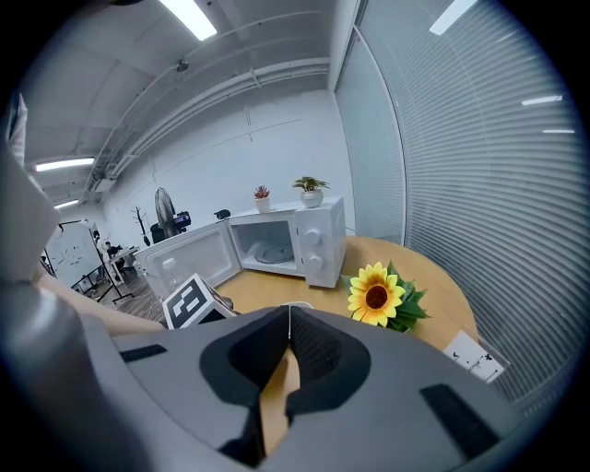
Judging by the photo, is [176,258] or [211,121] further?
[211,121]

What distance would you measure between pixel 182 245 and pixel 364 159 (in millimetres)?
1670

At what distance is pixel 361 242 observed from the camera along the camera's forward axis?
2.243ft

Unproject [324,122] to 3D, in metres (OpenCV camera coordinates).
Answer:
(0.479, -1.721, 1.703)

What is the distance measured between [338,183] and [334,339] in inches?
84.56

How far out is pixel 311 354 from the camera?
0.074 meters

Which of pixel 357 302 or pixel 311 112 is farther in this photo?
pixel 311 112

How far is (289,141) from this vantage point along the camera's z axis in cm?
186.4

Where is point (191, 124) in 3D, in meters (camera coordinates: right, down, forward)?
(-1.925, -2.149, 1.867)

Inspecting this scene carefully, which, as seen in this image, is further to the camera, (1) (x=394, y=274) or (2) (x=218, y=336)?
(1) (x=394, y=274)

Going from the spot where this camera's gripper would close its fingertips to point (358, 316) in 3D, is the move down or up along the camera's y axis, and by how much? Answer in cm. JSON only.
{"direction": "down", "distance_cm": 6.6}

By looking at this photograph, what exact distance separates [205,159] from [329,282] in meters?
2.803

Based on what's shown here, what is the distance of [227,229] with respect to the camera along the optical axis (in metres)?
0.553

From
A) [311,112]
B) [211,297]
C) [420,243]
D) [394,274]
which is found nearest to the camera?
[211,297]

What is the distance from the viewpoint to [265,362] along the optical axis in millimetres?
72

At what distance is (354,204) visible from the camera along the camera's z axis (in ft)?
6.286

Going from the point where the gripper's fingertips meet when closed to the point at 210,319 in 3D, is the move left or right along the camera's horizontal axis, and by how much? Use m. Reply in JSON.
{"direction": "left", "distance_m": 0.081}

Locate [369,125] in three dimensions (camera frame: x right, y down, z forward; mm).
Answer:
(702, -1013, 967)

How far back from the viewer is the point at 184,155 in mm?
2058

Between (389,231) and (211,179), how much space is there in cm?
269.7

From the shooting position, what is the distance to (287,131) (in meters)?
1.826

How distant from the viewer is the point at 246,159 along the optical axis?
2008mm

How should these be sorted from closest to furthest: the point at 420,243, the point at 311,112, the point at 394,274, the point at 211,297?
the point at 211,297
the point at 394,274
the point at 420,243
the point at 311,112

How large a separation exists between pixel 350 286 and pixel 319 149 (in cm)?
213.5

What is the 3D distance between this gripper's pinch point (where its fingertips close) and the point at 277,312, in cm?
1.2

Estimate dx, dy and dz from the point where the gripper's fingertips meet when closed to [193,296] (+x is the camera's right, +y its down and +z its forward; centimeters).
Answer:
(-10.8, 1.6, 2.8)

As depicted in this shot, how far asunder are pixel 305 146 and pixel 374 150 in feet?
3.762
